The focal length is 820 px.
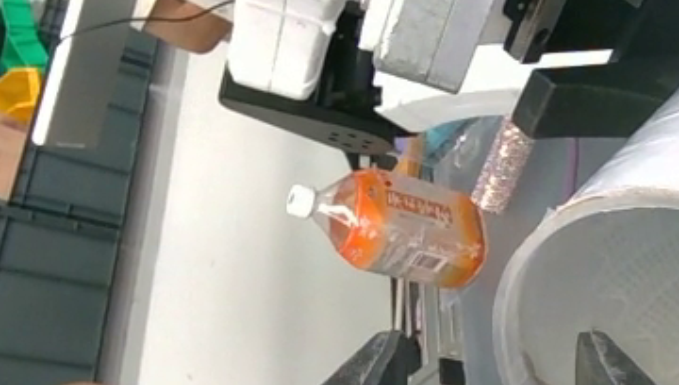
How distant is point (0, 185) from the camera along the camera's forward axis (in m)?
2.367

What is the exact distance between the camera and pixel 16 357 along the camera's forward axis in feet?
6.988

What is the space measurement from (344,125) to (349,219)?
0.812ft

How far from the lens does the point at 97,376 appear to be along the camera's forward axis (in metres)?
2.194

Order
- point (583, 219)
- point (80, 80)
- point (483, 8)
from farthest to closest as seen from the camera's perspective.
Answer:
point (80, 80)
point (483, 8)
point (583, 219)

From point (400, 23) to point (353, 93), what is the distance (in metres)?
0.357

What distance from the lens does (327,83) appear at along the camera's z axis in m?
0.559

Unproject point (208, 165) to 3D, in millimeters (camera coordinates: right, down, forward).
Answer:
(-394, -82, 2689)

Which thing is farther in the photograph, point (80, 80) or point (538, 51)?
point (80, 80)

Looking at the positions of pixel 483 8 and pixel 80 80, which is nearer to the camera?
pixel 483 8

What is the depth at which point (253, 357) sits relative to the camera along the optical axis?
2401 mm

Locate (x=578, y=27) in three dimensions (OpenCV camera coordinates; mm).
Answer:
(78, -55, 262)

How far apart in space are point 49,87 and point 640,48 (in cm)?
71.0

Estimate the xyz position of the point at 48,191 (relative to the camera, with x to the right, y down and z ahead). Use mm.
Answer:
(-774, 2, 2412)

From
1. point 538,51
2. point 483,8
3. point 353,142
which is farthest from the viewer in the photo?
point 353,142

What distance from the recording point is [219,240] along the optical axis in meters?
2.561

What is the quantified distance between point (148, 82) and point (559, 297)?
272.4cm

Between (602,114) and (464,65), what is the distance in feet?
0.228

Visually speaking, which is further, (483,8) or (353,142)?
(353,142)

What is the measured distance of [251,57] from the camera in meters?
0.514

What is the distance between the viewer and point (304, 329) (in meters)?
2.510

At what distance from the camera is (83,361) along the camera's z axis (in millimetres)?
2193

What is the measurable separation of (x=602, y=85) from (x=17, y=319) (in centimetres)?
214.7
